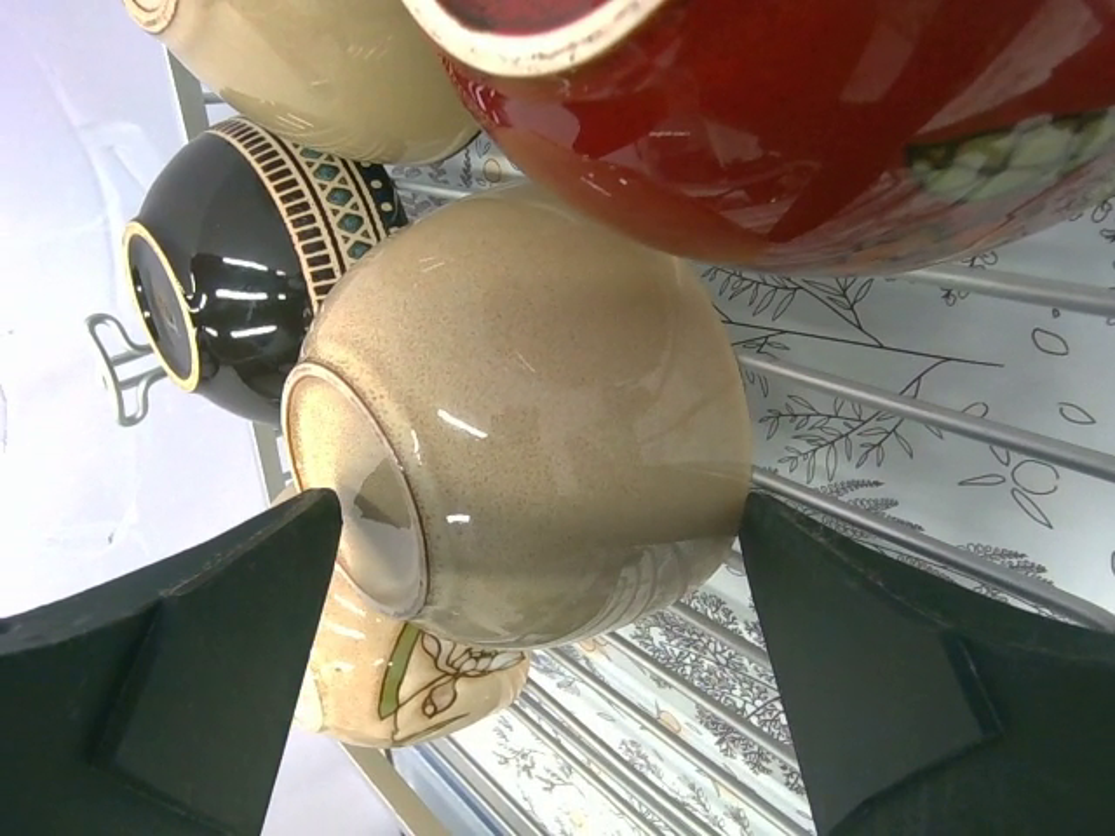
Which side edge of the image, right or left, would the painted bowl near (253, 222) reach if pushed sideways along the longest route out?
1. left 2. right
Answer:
2
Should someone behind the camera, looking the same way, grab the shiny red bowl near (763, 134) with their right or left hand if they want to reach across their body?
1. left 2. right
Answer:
1
